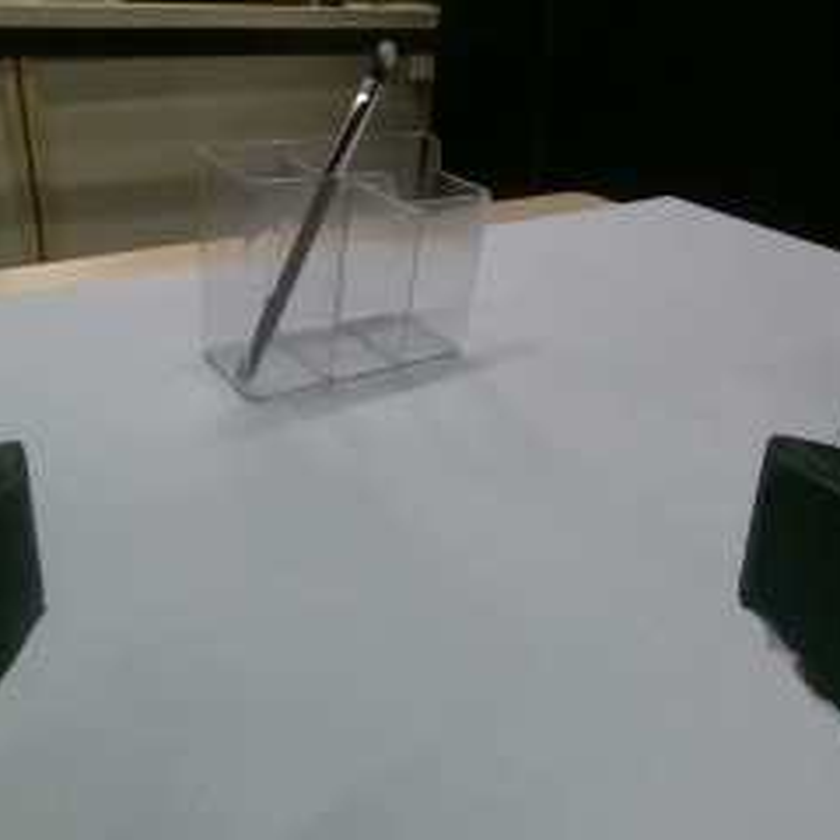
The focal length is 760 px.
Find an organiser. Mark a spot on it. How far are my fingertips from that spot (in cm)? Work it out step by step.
Where the fingertips would meet: at (381, 470), depth: about 11.4 cm
Organiser: at (344, 260), depth: about 33.0 cm
Ahead = object depth - fingertip depth = 33.0 - 11.4 = 21.6 cm
Right of the fingertips: about 0.3 cm
Down from the fingertips: about -7.7 cm
Total distance = sqrt(ahead^2 + right^2 + down^2) = sqrt(21.6^2 + 0.3^2 + (-7.7)^2) = 22.9 cm
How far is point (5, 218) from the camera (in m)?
1.425
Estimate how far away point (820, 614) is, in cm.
7.5
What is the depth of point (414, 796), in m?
0.189
